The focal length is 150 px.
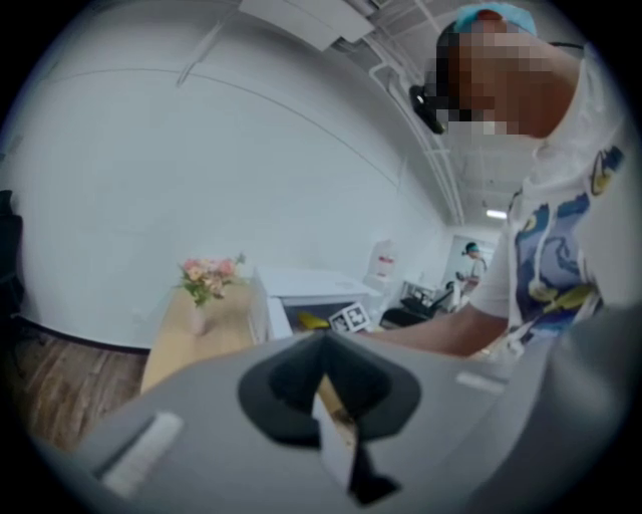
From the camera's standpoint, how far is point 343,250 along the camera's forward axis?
63.89 inches

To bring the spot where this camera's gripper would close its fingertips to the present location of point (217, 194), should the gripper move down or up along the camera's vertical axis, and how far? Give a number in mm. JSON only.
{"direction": "up", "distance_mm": 457}

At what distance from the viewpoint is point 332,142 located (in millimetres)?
1258

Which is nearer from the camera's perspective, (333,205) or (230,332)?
(230,332)

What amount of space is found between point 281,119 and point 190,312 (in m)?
1.390

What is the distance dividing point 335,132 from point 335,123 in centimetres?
9.7

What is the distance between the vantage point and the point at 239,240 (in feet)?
3.198

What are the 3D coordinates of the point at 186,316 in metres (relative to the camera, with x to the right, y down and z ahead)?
(-0.539, 0.239, 0.454)

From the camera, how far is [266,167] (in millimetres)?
973

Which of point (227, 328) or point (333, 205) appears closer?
point (227, 328)

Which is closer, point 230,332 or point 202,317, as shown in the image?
point 202,317

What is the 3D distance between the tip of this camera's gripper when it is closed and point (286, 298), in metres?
0.277

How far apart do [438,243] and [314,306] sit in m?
5.005

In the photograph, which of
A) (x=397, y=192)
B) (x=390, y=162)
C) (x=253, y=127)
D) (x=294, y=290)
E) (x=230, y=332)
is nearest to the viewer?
(x=294, y=290)

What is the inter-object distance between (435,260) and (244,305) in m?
5.344

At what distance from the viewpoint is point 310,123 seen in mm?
1085

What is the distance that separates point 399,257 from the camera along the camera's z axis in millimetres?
2499

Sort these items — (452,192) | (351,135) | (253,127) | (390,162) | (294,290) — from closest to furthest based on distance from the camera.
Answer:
1. (294,290)
2. (253,127)
3. (351,135)
4. (390,162)
5. (452,192)

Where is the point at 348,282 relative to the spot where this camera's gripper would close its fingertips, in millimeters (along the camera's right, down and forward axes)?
(101, 54, 502)

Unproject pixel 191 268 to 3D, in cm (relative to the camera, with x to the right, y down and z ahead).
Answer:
(-35.6, 3.3, 33.4)

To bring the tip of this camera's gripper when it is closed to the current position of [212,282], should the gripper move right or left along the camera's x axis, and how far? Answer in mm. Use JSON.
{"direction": "left", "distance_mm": 312}

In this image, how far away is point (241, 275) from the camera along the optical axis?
3.375 ft

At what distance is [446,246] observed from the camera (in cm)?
439.6

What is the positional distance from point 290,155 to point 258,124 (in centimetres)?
33.8

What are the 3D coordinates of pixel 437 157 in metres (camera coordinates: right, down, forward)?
(1.859, -1.603, 1.817)

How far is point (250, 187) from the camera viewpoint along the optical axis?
0.941m

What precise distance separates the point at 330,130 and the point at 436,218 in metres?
3.763
